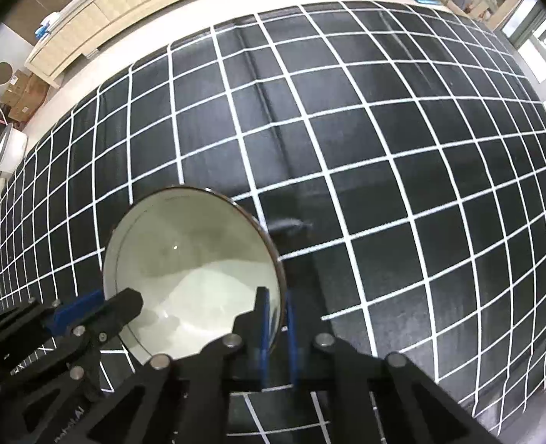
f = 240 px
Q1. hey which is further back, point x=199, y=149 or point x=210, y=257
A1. point x=199, y=149

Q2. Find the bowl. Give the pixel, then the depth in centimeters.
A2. x=191, y=265, 15.1 cm

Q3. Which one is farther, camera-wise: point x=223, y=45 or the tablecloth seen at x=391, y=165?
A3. point x=223, y=45

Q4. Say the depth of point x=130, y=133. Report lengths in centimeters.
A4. 18.2 cm

